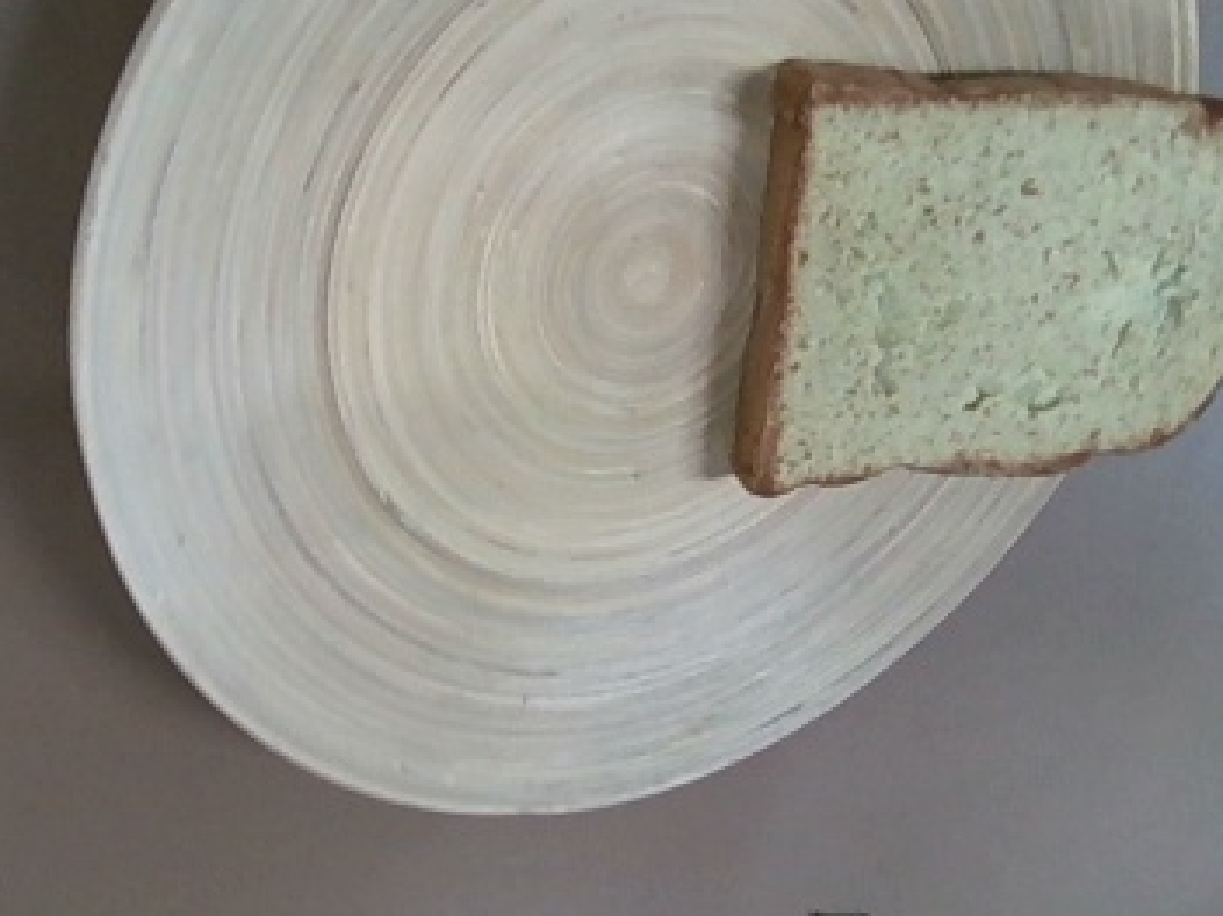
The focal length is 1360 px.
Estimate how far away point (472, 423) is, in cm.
34.6
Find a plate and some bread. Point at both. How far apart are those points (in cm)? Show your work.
Plate: at (412, 301), depth ≈ 32.2 cm
Bread: at (1012, 262), depth ≈ 35.4 cm
Gap across the image ≈ 15.6 cm
Depth gap = 35.4 − 32.2 = 3.2 cm
Straight-line distance = √(gap across the image² + depth gap²) = √(15.6² + 3.2²) = 15.9 cm
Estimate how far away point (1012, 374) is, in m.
0.37
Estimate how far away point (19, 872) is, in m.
0.36
